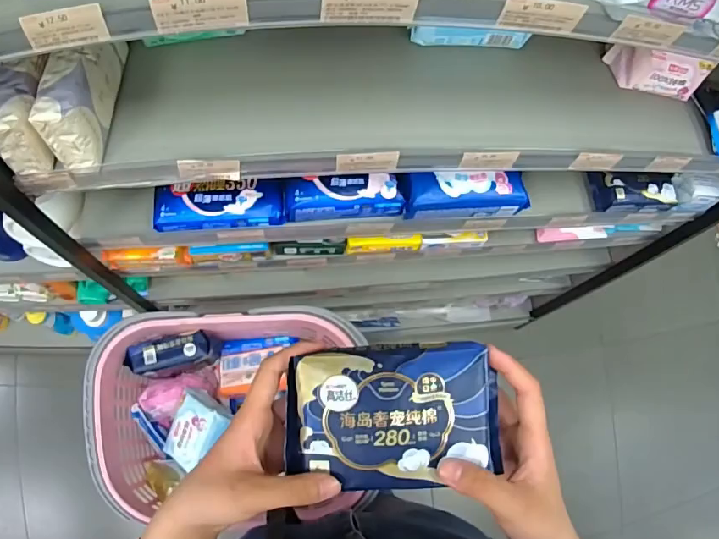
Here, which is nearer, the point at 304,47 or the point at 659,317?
the point at 304,47

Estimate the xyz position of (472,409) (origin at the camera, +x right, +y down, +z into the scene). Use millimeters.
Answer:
(72, 91, 323)

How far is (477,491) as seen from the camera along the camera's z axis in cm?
29.8

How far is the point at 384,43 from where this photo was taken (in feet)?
1.652

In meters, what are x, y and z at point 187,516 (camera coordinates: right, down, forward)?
(-0.116, 0.166, 0.308)

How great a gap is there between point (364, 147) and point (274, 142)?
0.080 meters

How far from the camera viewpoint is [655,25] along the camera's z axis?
0.283m

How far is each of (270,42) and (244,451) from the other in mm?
388

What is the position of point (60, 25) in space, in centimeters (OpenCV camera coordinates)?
(-17.8, -14.0, 24.5)

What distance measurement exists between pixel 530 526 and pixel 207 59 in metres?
0.493

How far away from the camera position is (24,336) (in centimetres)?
119.9

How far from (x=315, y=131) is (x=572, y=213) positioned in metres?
0.386

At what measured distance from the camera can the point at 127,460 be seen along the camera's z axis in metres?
0.690

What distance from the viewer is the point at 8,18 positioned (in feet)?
0.910

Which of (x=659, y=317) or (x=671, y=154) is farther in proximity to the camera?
(x=659, y=317)

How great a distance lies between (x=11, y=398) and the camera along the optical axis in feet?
4.131

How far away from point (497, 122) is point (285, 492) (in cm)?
38.5

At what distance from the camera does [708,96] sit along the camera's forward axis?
50.8 centimetres

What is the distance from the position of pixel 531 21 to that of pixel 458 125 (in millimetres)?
194

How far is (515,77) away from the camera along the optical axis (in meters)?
0.503
